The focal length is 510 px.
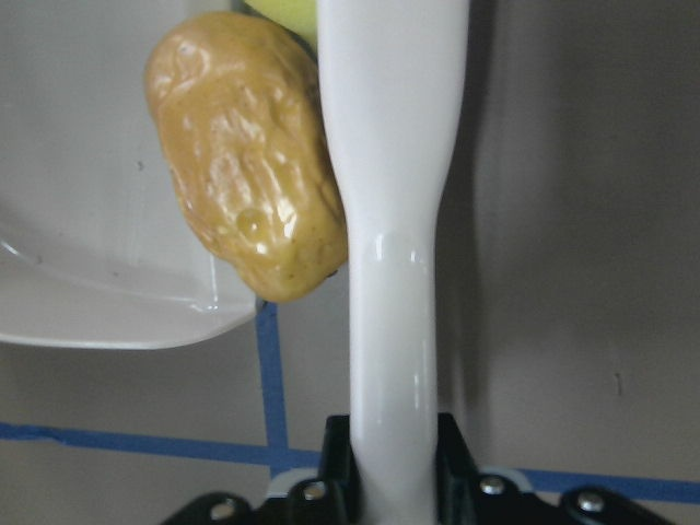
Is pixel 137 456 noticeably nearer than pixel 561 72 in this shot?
No

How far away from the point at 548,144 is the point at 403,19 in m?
0.074

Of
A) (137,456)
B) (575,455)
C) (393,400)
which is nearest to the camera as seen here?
(393,400)

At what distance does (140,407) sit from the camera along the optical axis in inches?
9.42

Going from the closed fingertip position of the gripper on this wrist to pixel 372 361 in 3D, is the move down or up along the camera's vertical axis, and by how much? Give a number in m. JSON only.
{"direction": "up", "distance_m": 0.032}

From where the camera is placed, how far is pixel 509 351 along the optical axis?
0.643 ft

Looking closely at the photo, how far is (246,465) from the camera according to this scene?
0.234 meters

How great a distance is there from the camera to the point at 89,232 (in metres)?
0.222

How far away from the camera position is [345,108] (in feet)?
0.453

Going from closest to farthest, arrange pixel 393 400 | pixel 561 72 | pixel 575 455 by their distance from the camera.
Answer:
pixel 393 400
pixel 561 72
pixel 575 455

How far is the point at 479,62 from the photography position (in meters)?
0.173

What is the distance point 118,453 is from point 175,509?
0.039 meters

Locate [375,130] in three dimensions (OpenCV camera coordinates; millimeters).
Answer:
(5, -35, 136)

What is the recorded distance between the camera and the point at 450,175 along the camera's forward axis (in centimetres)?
18.6

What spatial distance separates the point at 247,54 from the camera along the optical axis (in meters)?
0.151

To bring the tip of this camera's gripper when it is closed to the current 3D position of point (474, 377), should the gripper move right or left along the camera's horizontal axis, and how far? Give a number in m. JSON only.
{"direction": "right", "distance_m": 0.036}

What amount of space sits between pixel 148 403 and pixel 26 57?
15.9cm

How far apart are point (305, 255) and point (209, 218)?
0.031 m

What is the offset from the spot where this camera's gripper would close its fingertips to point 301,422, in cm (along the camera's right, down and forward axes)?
(-3.5, 1.2, 6.4)

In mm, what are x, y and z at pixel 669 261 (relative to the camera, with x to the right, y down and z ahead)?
(110, 1, 176)

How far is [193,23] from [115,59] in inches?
2.32

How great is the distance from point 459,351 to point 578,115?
0.097 meters

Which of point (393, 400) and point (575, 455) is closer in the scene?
point (393, 400)

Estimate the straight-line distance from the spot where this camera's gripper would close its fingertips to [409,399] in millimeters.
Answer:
34

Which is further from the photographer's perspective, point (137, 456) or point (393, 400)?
point (137, 456)

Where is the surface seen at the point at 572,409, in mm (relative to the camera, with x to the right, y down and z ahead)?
(84, 58, 196)

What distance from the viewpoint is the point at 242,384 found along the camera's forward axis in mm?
225
